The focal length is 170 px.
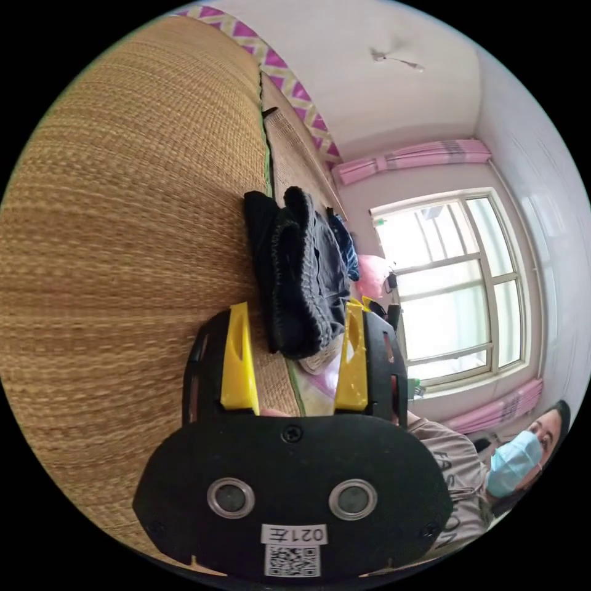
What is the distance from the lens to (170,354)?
12.1 centimetres

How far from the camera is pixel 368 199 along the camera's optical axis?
1.91m

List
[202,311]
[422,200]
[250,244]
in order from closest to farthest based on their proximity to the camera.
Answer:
[202,311] → [250,244] → [422,200]

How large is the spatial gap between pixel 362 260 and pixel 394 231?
3.569ft

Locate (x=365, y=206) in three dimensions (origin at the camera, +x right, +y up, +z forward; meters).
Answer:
(0.870, 1.199, 1.934)

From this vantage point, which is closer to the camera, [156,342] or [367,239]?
[156,342]

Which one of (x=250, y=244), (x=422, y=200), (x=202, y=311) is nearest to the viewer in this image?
(x=202, y=311)

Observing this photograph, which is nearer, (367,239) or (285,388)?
(285,388)

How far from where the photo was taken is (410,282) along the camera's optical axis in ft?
6.17

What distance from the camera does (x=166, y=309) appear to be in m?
0.12

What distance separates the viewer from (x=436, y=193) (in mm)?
1534

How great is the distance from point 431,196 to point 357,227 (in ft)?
3.74

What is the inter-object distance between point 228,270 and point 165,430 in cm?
18.1

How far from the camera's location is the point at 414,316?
187.1 cm

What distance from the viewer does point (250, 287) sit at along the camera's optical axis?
0.23 meters

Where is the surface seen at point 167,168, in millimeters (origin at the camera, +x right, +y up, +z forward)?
(-143, 145, 125)

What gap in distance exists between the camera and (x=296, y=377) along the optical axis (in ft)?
0.99

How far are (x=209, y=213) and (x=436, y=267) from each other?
2.40 metres

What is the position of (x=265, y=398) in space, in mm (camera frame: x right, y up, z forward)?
(-44, -137, 218)

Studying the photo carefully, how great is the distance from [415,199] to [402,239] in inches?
22.55

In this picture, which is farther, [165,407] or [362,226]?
[362,226]

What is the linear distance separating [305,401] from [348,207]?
230.3 cm

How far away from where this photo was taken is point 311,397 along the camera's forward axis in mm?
341
